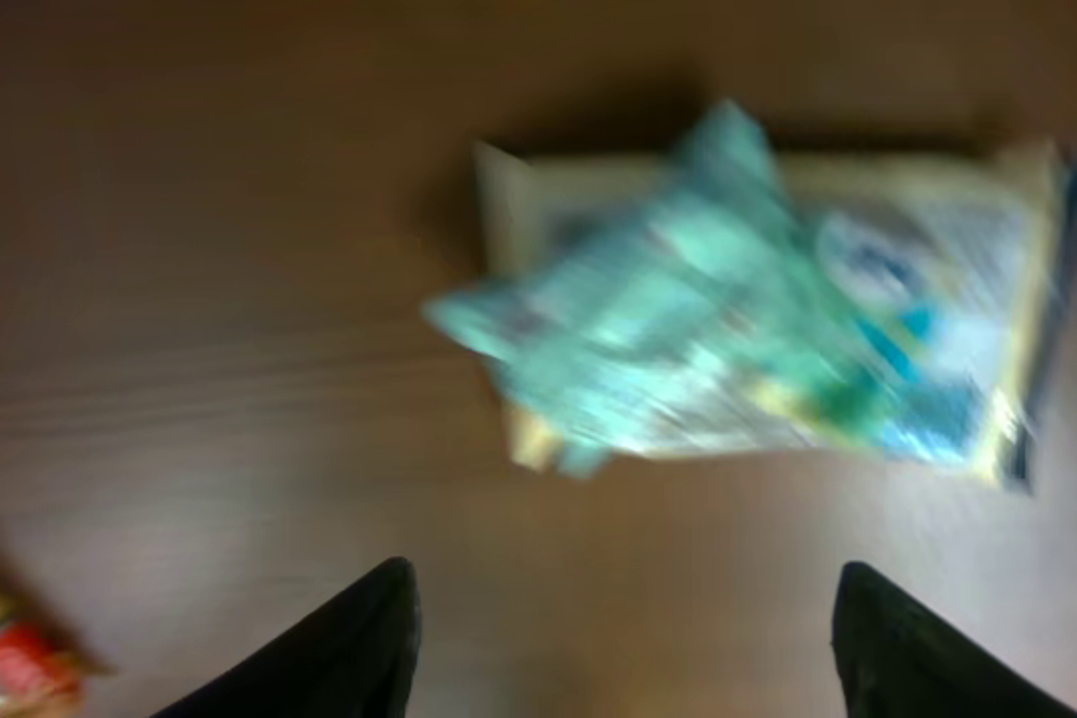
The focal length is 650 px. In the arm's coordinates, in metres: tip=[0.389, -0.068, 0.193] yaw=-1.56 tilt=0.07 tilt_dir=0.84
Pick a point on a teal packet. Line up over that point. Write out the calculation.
Teal packet: pixel (659, 300)
Going straight down, the gripper lands at: (646, 308)
Gap right in the image ≈ 0.004 m
Gap up in the image ≈ 0.003 m
Image right, in the arm's axes = (cos(yaw), sin(yaw)) = (cos(-1.56), sin(-1.56)) = (0.011, -1.000)
Image up, in the arm's axes = (-sin(yaw), cos(yaw)) = (1.000, 0.011)
Move = gap right × image right + gap up × image up = 0.004 × (0.011, -1.000) + 0.003 × (1.000, 0.011) = (0.003, -0.004) m
New position = tip + move = (0.389, -0.068) + (0.003, -0.004) = (0.392, -0.072) m
Length of the move = √(0.003² + (-0.004)²) = 0.005 m
Lined up before moving (within 0.02 m)? 0.005 < 0.02, so yes
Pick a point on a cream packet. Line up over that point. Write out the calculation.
Cream packet: pixel (948, 342)
Going straight down, the gripper lands at: (646, 308)
Gap right in the image ≈ 0.117 m
Gap up in the image ≈ -0.019 m
Image right, in the arm's axes = (cos(yaw), sin(yaw)) = (cos(-1.56), sin(-1.56)) = (0.011, -1.000)
Image up, in the arm's axes = (-sin(yaw), cos(yaw)) = (1.000, 0.011)
Move = gap right × image right + gap up × image up = 0.117 × (0.011, -1.000) + (-0.019) × (1.000, 0.011) = (-0.018, -0.117) m
New position = tip + move = (0.389, -0.068) + (-0.018, -0.117) = (0.371, -0.185) m
Length of the move = √((-0.018)² + (-0.117)²) = 0.118 m
Lined up before moving (within 0.02 m)? 0.118 ≥ 0.02, so no
